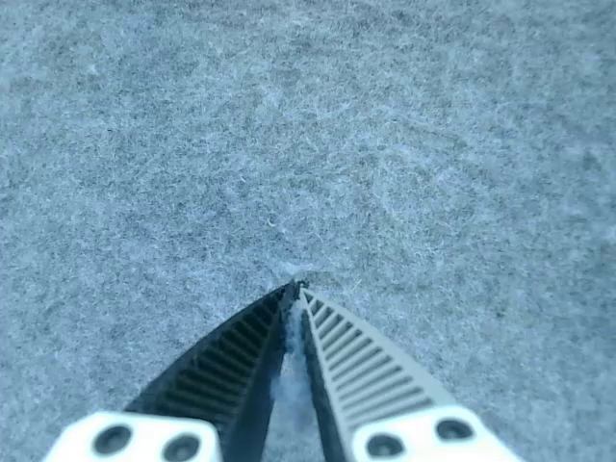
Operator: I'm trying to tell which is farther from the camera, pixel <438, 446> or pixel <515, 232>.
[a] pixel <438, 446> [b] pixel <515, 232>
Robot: [b] pixel <515, 232>
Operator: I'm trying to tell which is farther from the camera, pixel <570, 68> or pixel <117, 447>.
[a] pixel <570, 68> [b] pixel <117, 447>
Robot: [a] pixel <570, 68>
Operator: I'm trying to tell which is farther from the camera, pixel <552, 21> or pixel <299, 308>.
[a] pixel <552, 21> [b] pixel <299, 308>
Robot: [a] pixel <552, 21>
